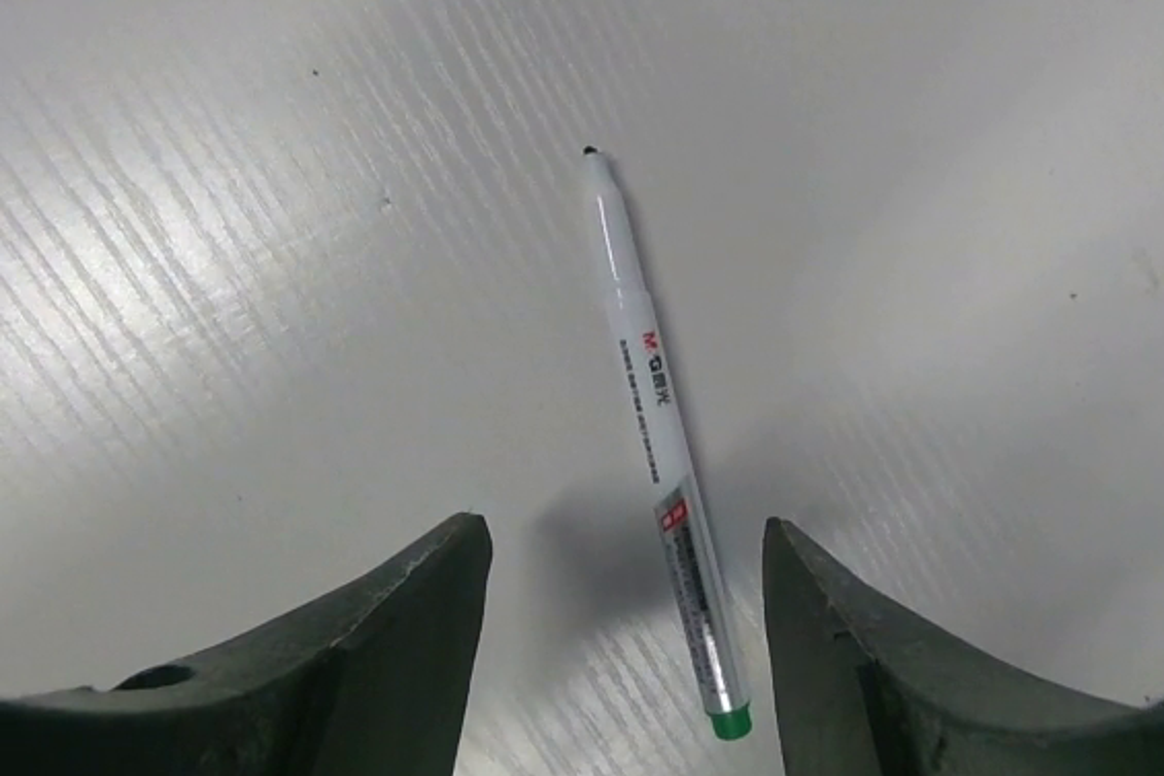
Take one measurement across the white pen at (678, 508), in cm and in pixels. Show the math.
True span ≈ 13.0 cm
Endpoints: (586, 149), (737, 737)
Span in pixels = √((737 - 586)² + (737 - 149)²) = 607 px
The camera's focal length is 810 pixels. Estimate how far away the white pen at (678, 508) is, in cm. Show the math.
Distance from the camera = focal length · true span / span in pixels = 810 · 13.0 / 607 = 17.3 cm
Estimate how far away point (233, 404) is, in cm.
16.4
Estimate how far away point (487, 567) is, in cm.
14.6
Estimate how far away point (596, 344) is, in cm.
17.0
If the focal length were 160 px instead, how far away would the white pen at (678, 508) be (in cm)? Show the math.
Distance from the camera = focal length · true span / span in pixels = 160 · 13.0 / 607 = 3.4 cm
